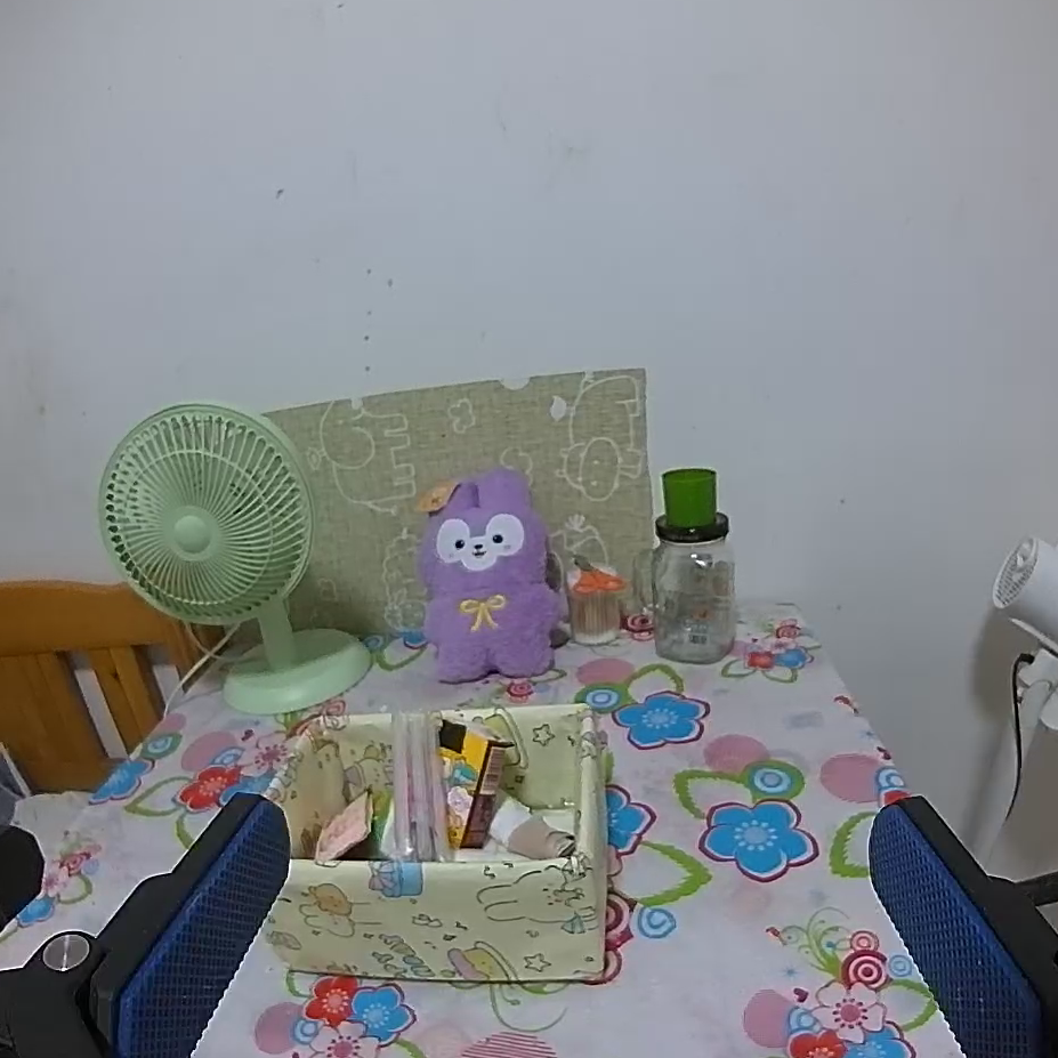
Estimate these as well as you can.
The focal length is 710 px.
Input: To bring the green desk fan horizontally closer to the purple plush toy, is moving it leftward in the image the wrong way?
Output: Yes.
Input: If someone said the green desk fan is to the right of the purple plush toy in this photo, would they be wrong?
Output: Yes.
